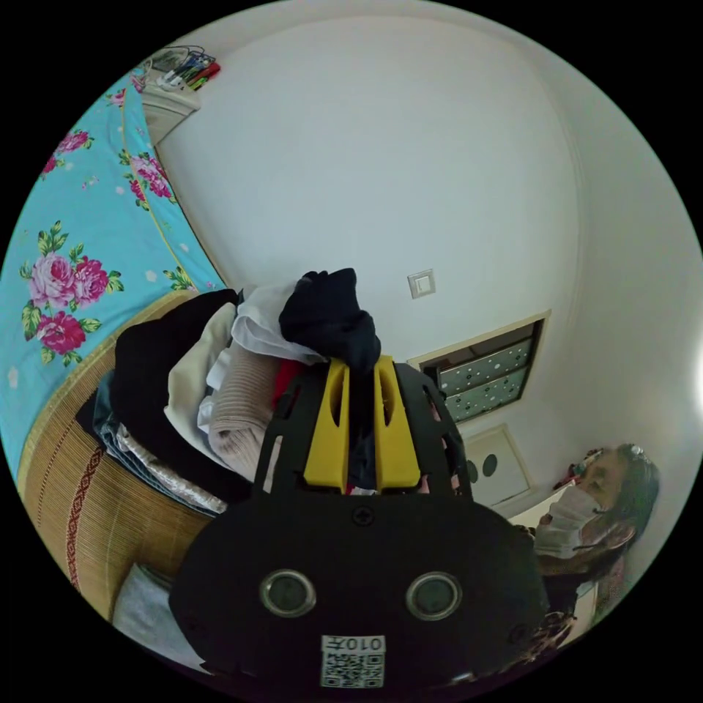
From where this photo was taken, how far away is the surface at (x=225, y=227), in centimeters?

Approximately 100.1 centimeters

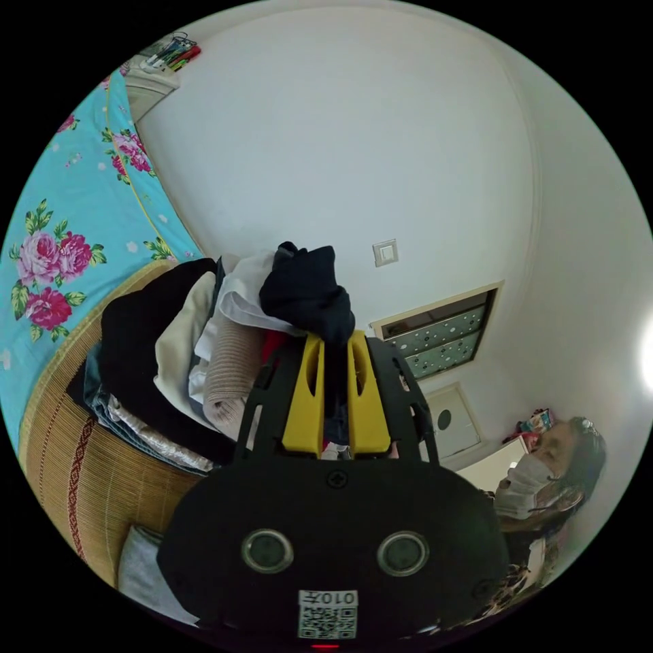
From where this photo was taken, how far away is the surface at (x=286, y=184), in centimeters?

Approximately 96.0 centimeters

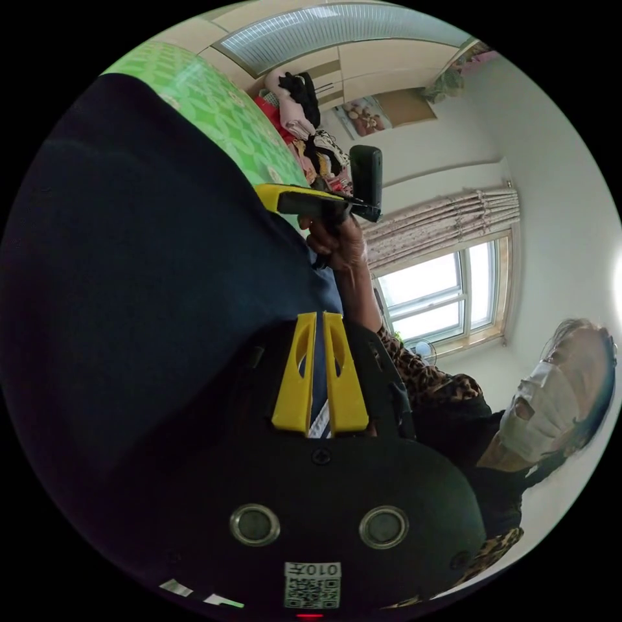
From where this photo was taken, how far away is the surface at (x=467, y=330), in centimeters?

Approximately 340.0 centimeters

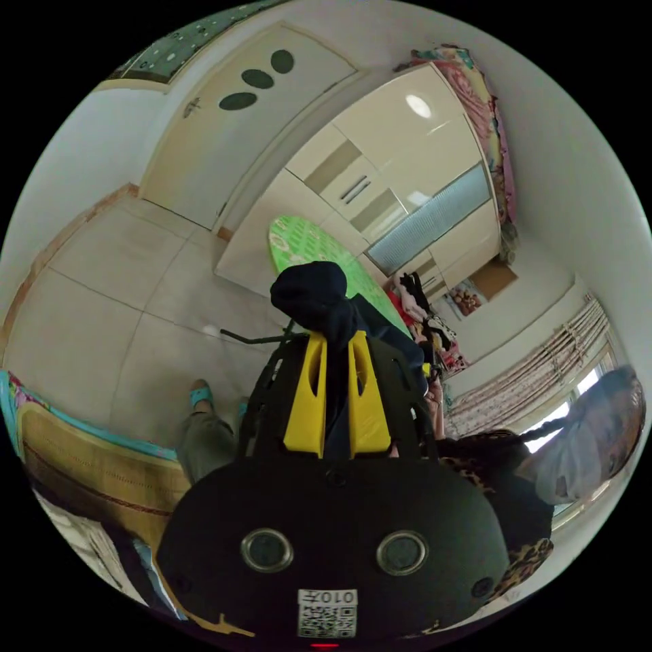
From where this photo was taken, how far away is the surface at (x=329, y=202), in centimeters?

Approximately 150.3 centimeters

